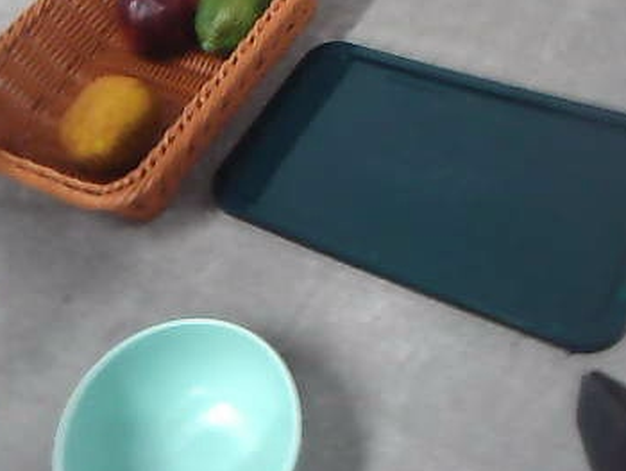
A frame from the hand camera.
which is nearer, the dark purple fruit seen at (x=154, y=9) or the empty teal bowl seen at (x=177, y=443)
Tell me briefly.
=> Pretty sure it's the empty teal bowl.
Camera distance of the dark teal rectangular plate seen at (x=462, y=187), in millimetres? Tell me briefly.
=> That's 495mm.
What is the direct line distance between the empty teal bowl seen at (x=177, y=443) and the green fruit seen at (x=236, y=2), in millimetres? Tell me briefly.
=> Close to 295mm.
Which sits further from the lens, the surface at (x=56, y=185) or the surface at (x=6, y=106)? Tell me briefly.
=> The surface at (x=6, y=106).
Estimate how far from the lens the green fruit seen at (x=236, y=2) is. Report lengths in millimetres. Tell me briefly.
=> Close to 548mm.
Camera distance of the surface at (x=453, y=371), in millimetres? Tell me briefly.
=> Around 435mm.
